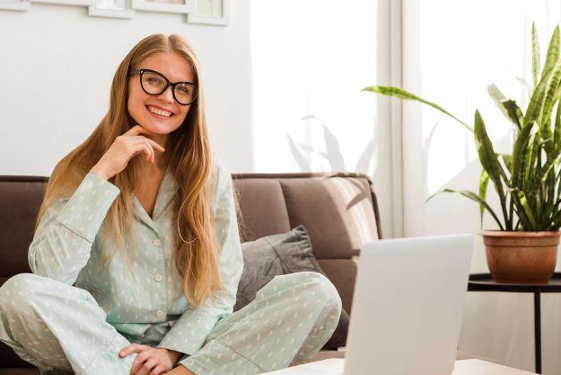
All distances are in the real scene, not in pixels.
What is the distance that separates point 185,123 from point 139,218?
0.30 m

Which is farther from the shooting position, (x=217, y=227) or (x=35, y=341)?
(x=217, y=227)

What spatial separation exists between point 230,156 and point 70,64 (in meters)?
0.65

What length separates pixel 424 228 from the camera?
3.36m

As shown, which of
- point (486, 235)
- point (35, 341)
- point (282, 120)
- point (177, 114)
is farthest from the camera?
point (282, 120)

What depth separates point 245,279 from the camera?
2485 millimetres

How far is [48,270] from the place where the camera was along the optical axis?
1973 mm

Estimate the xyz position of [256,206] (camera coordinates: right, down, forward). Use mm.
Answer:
(-77, 60, 2759)

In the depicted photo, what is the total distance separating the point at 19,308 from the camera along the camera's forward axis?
1780 mm

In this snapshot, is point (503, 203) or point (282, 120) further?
point (282, 120)

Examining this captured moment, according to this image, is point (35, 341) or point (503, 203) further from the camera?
point (503, 203)

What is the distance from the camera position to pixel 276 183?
2842 millimetres

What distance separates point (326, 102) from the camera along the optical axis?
3324 millimetres

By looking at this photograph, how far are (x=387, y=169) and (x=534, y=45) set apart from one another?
93 cm

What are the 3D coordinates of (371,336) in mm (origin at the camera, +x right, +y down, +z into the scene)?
(123, 203, 1182)

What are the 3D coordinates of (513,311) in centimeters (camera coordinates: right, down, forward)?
(81, 43, 301)

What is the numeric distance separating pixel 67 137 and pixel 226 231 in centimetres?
90

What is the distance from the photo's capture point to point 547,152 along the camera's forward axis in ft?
8.48

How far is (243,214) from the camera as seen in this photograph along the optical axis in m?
2.74

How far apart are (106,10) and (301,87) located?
2.61 feet

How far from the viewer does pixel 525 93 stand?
299 centimetres

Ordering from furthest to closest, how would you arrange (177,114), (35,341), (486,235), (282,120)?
(282,120) → (486,235) → (177,114) → (35,341)

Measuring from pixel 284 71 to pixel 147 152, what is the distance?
1264 millimetres
